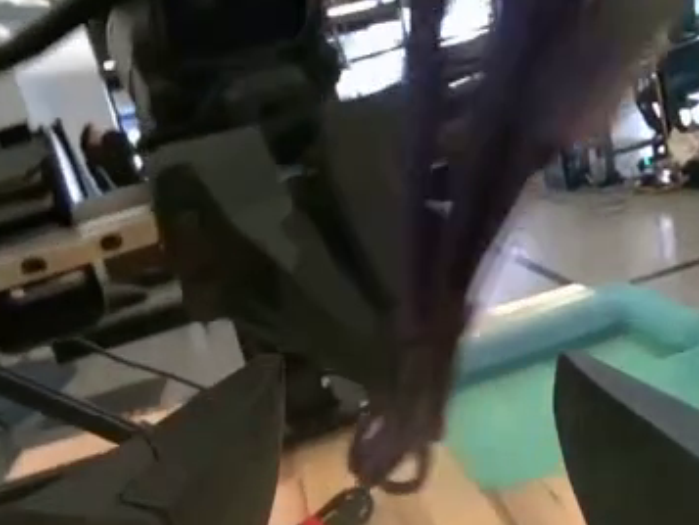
Operator: Depth check: is the spot at (551, 520) in front of the spot at (337, 316) from the camera's point of view? Write 1 for yes and 0 for no.
Robot: 0
Operator: Find the difference in distance from the camera, the spot at (672, 155) versus the spot at (490, 465).
Robot: 3.897 meters more distance.
Operator: how far away is the spot at (284, 467) from the camera in this shot
Robot: Its depth is about 0.612 meters.
Operator: Find the distance between the spot at (208, 312) and the camera.
Robot: About 0.184 meters.
Operator: Looking at this photo, what's the depth of the spot at (0, 345)?
Robot: 0.178 meters.
